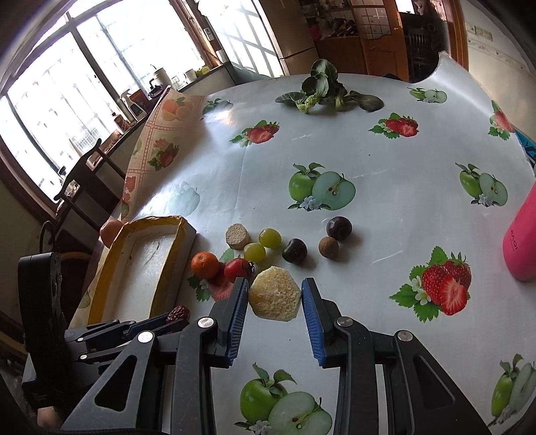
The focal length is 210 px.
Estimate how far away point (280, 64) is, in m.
1.112
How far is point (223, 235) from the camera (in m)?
0.291
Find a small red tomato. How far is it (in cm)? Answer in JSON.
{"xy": [237, 268], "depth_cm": 22.1}
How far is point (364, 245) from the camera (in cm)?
20.8
